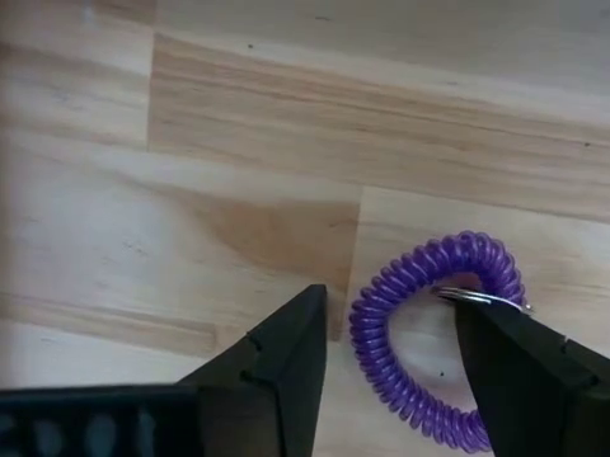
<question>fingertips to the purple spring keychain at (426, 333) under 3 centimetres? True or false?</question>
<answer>true</answer>
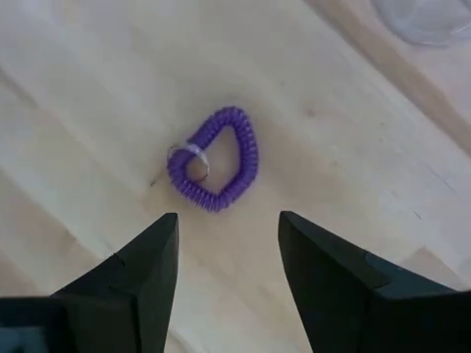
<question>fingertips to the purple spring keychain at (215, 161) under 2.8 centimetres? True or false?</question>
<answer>false</answer>
